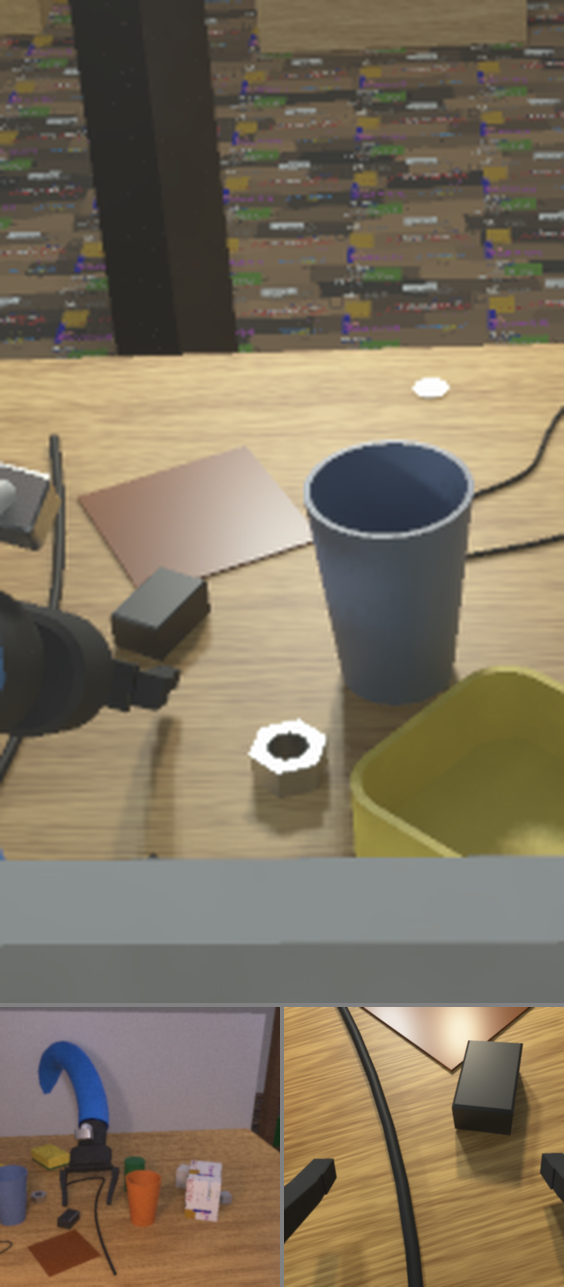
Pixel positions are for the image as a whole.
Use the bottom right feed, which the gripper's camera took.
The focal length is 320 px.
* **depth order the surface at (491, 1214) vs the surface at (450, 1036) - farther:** surface at (450, 1036)
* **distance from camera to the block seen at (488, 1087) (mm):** 157
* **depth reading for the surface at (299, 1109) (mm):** 201
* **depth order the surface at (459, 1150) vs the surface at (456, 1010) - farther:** surface at (456, 1010)
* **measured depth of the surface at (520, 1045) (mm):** 166
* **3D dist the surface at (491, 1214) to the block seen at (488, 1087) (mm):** 62
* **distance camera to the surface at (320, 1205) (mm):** 166
